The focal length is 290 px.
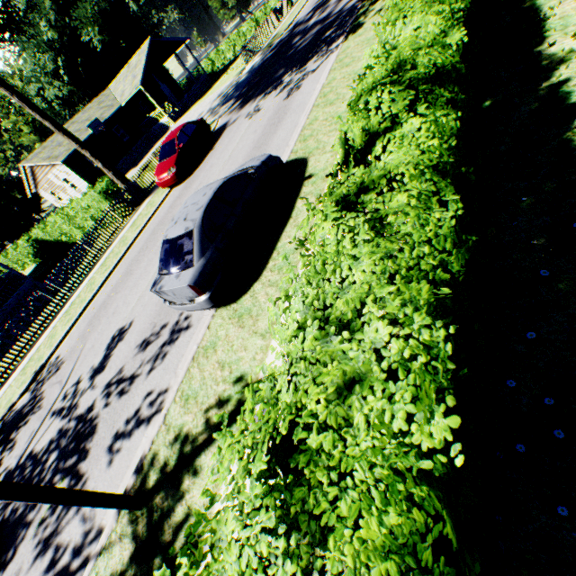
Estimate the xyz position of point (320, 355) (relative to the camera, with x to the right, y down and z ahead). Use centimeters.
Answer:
(22, 46, 194)

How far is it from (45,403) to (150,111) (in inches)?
1508

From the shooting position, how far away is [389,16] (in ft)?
16.7

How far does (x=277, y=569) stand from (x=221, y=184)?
6.47 m

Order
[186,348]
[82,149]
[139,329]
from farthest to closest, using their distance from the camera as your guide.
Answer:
[82,149], [139,329], [186,348]

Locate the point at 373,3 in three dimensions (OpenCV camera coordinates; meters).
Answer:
(4.09, -13.71, 13.86)

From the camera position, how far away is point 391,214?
236 cm

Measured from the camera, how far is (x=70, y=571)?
15.3 feet

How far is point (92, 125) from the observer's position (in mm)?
29094

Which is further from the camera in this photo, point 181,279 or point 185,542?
point 181,279

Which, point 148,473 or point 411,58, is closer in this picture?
point 411,58

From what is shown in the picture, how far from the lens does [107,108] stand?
3238 centimetres

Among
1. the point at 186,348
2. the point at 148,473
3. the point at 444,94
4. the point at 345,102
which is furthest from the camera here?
the point at 345,102

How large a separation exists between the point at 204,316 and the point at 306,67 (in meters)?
14.2

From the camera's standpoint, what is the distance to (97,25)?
38875 mm

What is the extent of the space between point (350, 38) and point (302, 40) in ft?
27.7

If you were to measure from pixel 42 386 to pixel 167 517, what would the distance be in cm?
890

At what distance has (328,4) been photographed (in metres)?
21.1

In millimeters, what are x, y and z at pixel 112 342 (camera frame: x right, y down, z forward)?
(-5341, 1653, 8742)

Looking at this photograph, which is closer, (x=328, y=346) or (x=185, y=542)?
(x=328, y=346)

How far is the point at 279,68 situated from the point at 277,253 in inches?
677

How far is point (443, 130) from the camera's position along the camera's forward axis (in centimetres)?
255

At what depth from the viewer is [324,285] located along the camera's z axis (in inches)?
96.4
